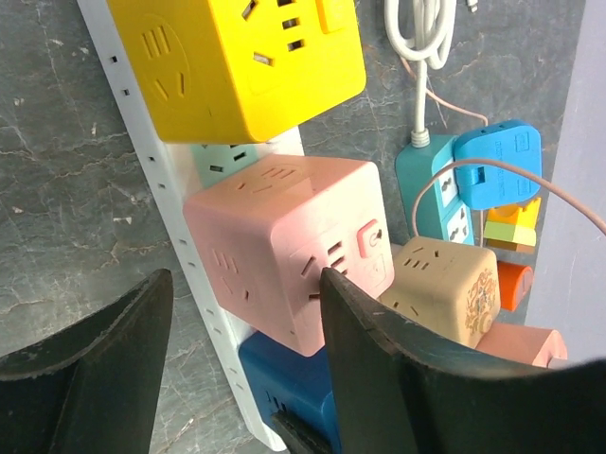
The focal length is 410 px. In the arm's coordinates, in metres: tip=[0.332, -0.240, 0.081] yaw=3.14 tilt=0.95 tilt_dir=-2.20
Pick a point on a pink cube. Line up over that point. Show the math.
Pink cube: at (286, 221)
Where the gripper would land: (244, 279)
Offset right in the image: about 0.004 m
Offset up in the image: about 0.023 m
Image right, in the arm's axes = (cos(yaw), sin(yaw)) = (cos(3.14), sin(3.14)) = (-1.000, 0.002)
Image up, in the arm's axes = (-sin(yaw), cos(yaw)) = (-0.002, -1.000)
Move = offset right * image right + offset up * image up = 0.004 * (-1.000, 0.002) + 0.023 * (-0.002, -1.000) = (-0.004, -0.023) m
New position = tip + move = (0.332, -0.240) + (-0.004, -0.023) = (0.328, -0.263) m
Distance to move = sqrt((-0.004)^2 + (-0.023)^2) = 0.023 m
Lined up already (within 0.02 m)? 0.023 >= 0.02, so no
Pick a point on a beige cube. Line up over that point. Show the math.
Beige cube: at (442, 292)
Where the gripper would land: (244, 279)
Offset right in the image: about 0.148 m
Offset up in the image: about -0.036 m
Image right, in the arm's axes = (cos(yaw), sin(yaw)) = (cos(3.14), sin(3.14)) = (-1.000, 0.002)
Image up, in the arm's axes = (-sin(yaw), cos(yaw)) = (-0.002, -1.000)
Move = offset right * image right + offset up * image up = 0.148 * (-1.000, 0.002) + (-0.036) * (-0.002, -1.000) = (-0.148, 0.036) m
New position = tip + move = (0.332, -0.240) + (-0.148, 0.036) = (0.184, -0.204) m
Distance to move = sqrt((-0.148)^2 + 0.036^2) = 0.152 m
Lined up already (within 0.02 m)? 0.152 >= 0.02, so no
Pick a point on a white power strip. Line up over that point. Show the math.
White power strip: at (167, 160)
Where the gripper would land: (244, 279)
Offset right in the image: about -0.008 m
Offset up in the image: about 0.043 m
Image right, in the arm's axes = (cos(yaw), sin(yaw)) = (cos(3.14), sin(3.14)) = (-1.000, 0.002)
Image up, in the arm's axes = (-sin(yaw), cos(yaw)) = (-0.002, -1.000)
Move = offset right * image right + offset up * image up = -0.008 * (-1.000, 0.002) + 0.043 * (-0.002, -1.000) = (0.008, -0.043) m
New position = tip + move = (0.332, -0.240) + (0.008, -0.043) = (0.340, -0.283) m
Distance to move = sqrt(0.008^2 + (-0.043)^2) = 0.044 m
Lined up already (within 0.02 m)? 0.044 >= 0.02, so no
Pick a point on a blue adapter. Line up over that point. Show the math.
Blue adapter: at (507, 142)
Where the gripper would land: (244, 279)
Offset right in the image: about 0.250 m
Offset up in the image: about 0.055 m
Image right, in the arm's axes = (cos(yaw), sin(yaw)) = (cos(3.14), sin(3.14)) = (-1.000, 0.002)
Image up, in the arm's axes = (-sin(yaw), cos(yaw)) = (-0.002, -1.000)
Move = offset right * image right + offset up * image up = 0.250 * (-1.000, 0.002) + 0.055 * (-0.002, -1.000) = (-0.250, -0.054) m
New position = tip + move = (0.332, -0.240) + (-0.250, -0.054) = (0.082, -0.294) m
Distance to move = sqrt((-0.250)^2 + (-0.054)^2) = 0.256 m
Lined up already (within 0.02 m)? 0.256 >= 0.02, so no
